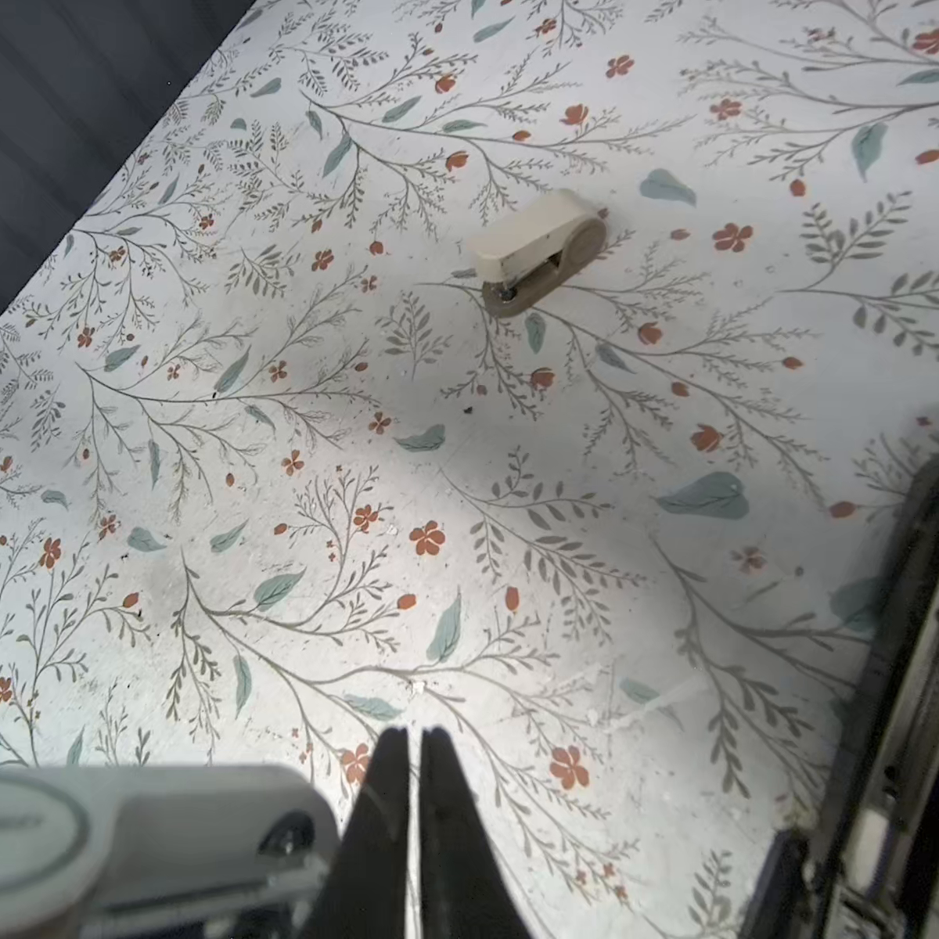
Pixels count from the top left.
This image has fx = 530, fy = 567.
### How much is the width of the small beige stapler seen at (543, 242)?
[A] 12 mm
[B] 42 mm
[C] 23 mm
B

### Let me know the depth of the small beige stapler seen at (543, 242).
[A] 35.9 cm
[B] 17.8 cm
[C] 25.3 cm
C

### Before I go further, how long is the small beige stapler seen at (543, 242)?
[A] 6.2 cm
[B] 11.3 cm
A

